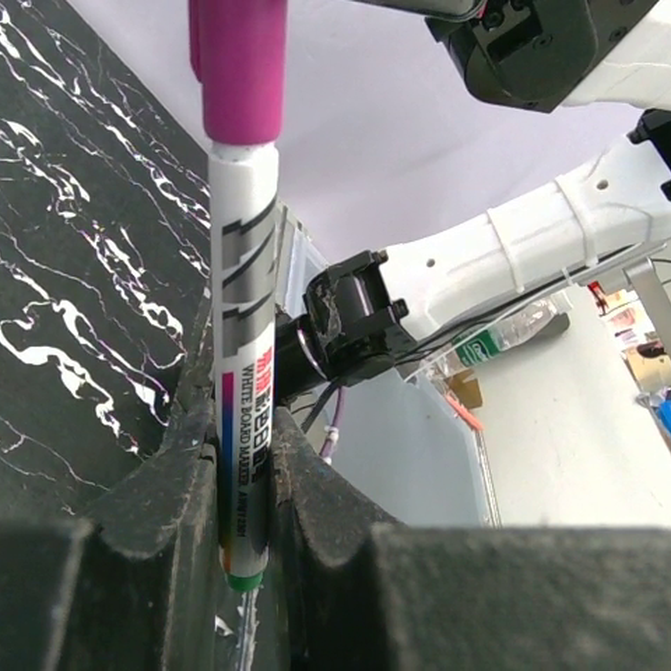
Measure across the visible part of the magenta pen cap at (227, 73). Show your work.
True size ~ 1.2 cm
Opposite edges: (195, 73), (284, 73)
Size in pixels = 284 - 195 = 89 px
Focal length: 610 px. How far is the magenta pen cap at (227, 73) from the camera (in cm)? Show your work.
Distance = focal length * true size / size in pixels = 610 * 1.2 / 89 = 8.2 cm
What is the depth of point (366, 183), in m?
0.729
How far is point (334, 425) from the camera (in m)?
0.609
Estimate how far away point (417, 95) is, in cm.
65.0
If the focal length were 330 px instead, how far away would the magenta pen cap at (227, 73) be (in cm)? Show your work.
Distance = focal length * true size / size in pixels = 330 * 1.2 / 89 = 4.4 cm
